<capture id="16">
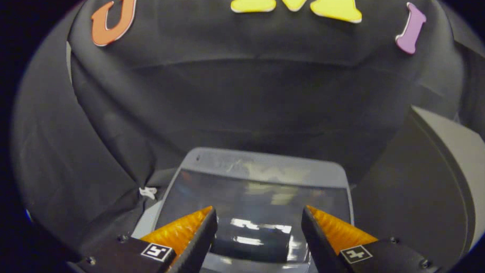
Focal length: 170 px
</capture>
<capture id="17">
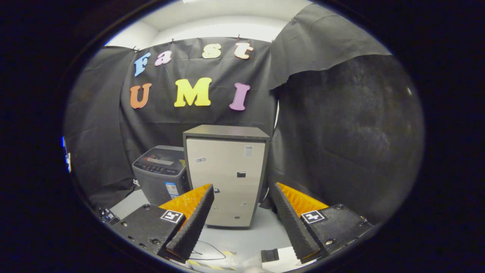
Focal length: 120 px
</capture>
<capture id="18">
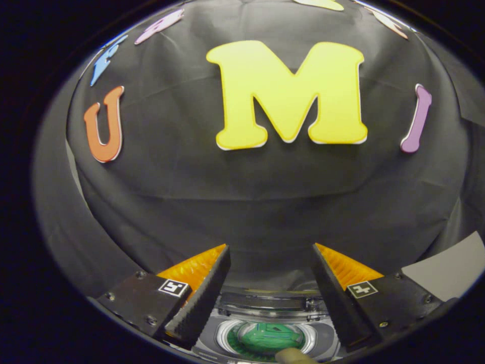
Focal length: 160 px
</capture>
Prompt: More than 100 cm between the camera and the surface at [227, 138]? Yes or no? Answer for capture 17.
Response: no

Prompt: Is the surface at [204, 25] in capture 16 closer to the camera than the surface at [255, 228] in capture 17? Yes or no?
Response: yes

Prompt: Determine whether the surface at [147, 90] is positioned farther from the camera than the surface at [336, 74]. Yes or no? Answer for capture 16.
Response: yes

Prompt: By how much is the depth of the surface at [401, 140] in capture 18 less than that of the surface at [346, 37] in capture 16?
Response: 5.9 cm

